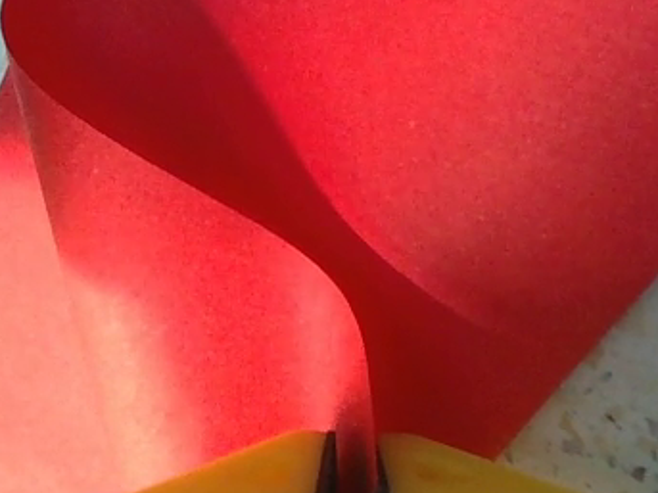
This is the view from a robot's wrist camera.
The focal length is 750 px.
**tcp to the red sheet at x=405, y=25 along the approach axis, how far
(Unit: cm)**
Estimated 1.5 cm.

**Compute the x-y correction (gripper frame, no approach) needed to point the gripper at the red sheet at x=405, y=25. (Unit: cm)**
It's 0.6 cm right and 5.1 cm up in the gripper's frame.

